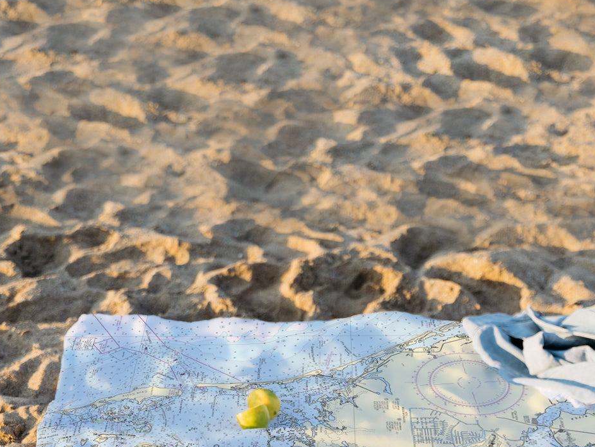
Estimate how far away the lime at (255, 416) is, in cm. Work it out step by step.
Opposite edges: (235, 416), (269, 416)
Actual span ≈ 9.0 cm
Span in the image = 269 - 235 = 34 px
Focal length ≈ 840 px
Depth = focal length * actual span / span in the image = 840 * 9.0 / 34 = 222.4 cm
